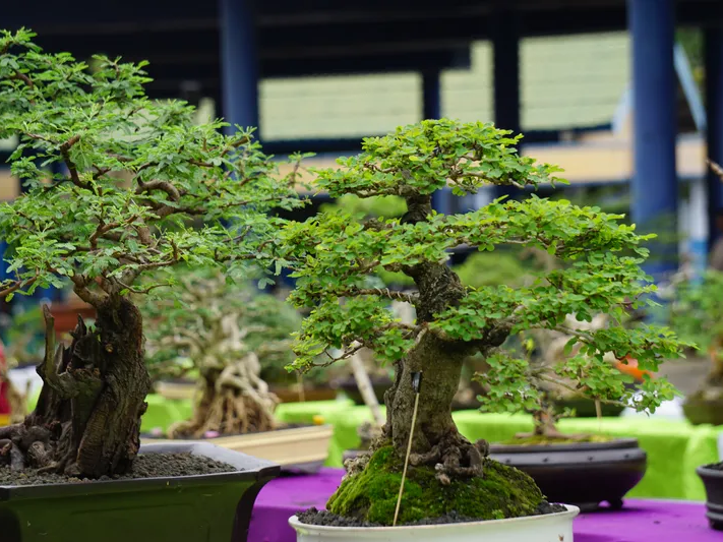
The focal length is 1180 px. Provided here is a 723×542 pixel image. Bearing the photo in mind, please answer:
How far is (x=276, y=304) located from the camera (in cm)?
524

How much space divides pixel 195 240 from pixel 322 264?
0.31 m

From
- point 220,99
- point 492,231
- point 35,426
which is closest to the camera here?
point 492,231

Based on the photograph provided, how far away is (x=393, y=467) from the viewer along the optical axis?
264cm

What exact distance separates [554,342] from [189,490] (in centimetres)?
303

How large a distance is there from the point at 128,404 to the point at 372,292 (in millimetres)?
683

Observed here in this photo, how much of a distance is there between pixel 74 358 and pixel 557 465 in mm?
1377

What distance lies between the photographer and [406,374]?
105 inches

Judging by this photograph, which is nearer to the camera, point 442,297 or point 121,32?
point 442,297

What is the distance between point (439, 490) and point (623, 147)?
19936mm

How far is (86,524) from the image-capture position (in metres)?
2.64

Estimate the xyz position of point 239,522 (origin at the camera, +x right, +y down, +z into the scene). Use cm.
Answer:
(-30, 61, 286)

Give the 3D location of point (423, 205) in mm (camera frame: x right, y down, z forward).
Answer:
(140, -147, 2672)

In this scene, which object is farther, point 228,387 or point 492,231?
point 228,387

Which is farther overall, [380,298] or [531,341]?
[531,341]

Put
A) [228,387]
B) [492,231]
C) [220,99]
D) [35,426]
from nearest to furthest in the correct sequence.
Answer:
[492,231] < [35,426] < [228,387] < [220,99]

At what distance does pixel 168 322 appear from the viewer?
4.92 m

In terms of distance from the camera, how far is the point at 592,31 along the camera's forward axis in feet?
50.8

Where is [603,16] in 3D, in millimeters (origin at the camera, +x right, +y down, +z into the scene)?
(3115, -3273, 15241)

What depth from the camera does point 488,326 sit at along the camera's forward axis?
2.51m

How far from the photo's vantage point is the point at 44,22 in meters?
13.9

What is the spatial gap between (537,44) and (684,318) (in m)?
18.3

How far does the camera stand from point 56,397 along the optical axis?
3.13 metres
